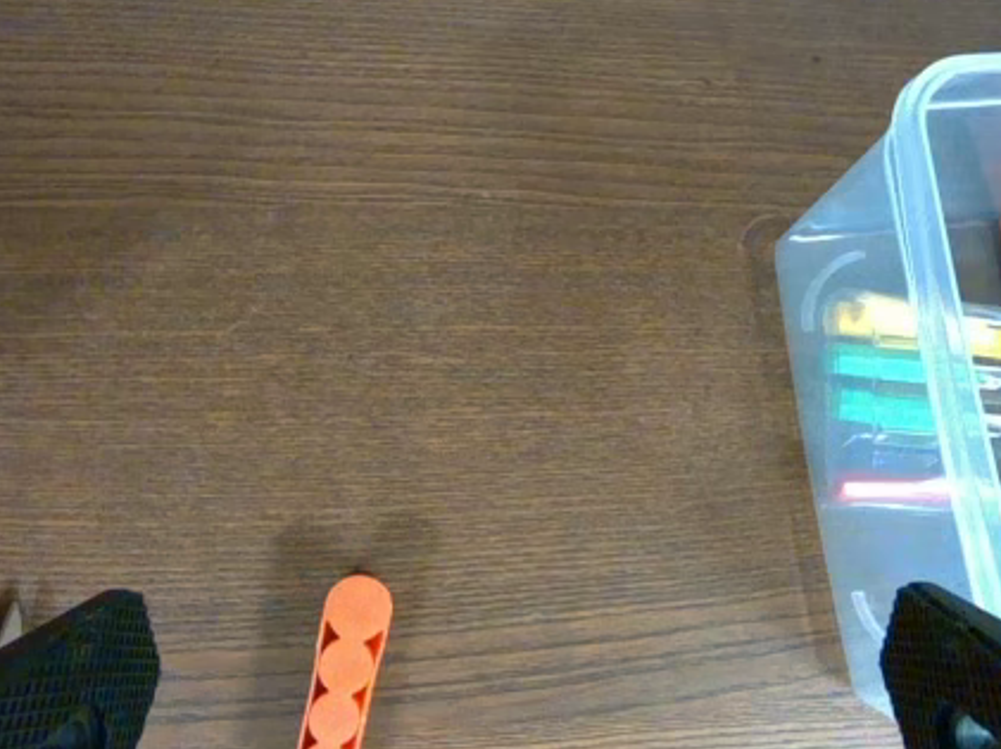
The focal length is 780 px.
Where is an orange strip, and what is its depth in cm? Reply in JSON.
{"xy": [357, 612], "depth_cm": 21.8}
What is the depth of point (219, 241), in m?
0.260
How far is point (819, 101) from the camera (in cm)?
29.9
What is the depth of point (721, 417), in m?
0.267
